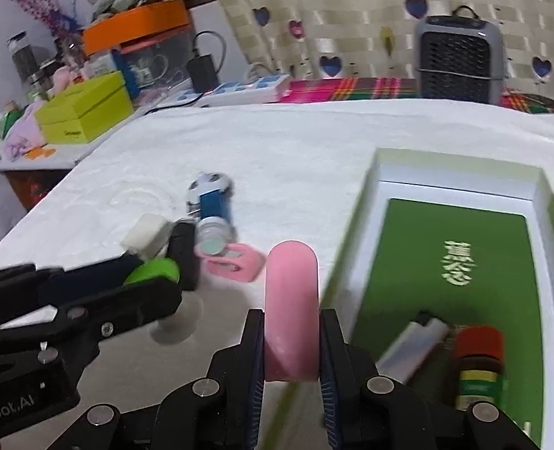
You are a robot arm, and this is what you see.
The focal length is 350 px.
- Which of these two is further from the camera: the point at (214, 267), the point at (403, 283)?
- the point at (214, 267)
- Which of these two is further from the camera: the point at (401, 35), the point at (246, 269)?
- the point at (401, 35)
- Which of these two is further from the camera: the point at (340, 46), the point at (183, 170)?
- the point at (340, 46)
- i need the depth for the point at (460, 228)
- The camera is 23.3 cm from the point at (460, 228).
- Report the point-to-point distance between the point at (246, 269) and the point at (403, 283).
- The distance is about 10.7 cm.
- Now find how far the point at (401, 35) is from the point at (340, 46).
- It comes to 13.2 cm.
